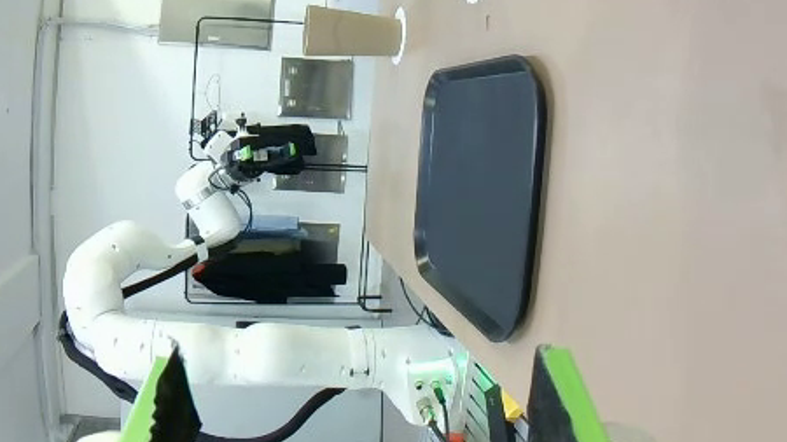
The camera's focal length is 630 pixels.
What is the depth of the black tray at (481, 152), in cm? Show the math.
Actual size ≈ 26.2 cm
Edge pixels: (470, 320), (489, 62)
Size in pixels = sqrt((489 - 470)^2 + (320 - 62)^2) = 259 px
Depth = focal length * actual size / size in pixels = 630 * 26.2 / 259 = 63.7 cm
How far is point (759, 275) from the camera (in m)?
0.270
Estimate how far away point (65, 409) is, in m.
4.401
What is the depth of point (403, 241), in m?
0.957
